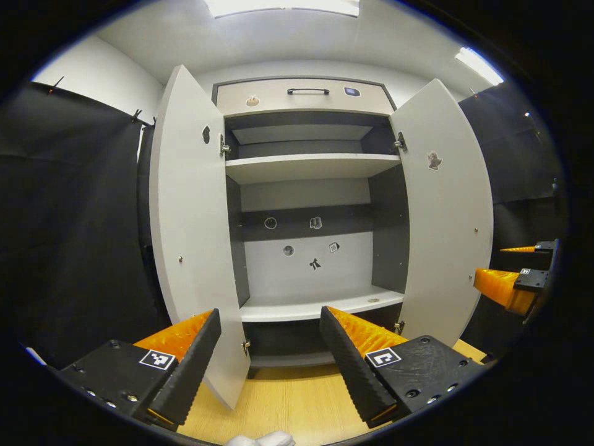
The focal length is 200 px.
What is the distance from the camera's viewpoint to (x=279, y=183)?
2.136 ft

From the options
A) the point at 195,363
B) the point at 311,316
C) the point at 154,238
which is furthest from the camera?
the point at 311,316

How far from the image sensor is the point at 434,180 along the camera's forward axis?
325 mm

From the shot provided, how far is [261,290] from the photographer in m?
0.656

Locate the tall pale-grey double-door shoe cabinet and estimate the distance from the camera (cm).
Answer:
(307, 161), 43.1 cm

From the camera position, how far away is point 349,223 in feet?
2.237

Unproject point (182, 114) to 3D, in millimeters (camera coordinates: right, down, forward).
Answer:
(-154, -175, 203)

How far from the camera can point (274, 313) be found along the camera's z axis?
1.536 feet

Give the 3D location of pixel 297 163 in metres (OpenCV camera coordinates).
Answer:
(0.005, -0.157, 0.446)

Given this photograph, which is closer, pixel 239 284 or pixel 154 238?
pixel 154 238

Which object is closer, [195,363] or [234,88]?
[195,363]

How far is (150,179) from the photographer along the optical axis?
0.165 m

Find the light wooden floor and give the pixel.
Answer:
(281,402)

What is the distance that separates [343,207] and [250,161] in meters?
0.388

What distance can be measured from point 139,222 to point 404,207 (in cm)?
107.5

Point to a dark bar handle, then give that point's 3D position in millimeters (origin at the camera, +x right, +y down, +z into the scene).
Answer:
[308,90], at (42, -381, 398)

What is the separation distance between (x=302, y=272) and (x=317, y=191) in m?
0.321

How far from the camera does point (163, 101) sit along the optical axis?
161mm

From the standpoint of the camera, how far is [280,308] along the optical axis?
0.504 metres

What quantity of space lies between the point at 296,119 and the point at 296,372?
2.705 ft
